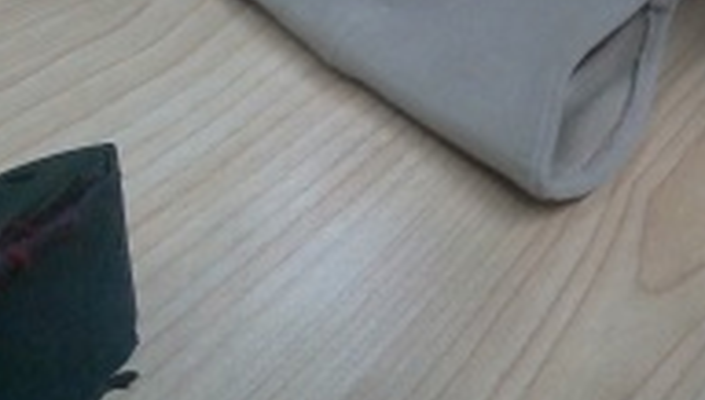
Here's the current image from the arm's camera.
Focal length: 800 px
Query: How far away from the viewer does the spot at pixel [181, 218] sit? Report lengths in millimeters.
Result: About 155 mm.
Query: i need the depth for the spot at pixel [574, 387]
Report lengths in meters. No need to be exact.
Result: About 0.13 m.
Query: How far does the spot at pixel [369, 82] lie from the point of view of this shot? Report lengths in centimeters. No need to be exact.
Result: About 18 cm.
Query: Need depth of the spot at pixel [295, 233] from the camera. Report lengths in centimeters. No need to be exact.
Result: About 15 cm.
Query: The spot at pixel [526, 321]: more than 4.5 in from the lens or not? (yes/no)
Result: Yes.
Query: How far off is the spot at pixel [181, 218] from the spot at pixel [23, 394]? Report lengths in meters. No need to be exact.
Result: About 0.08 m.
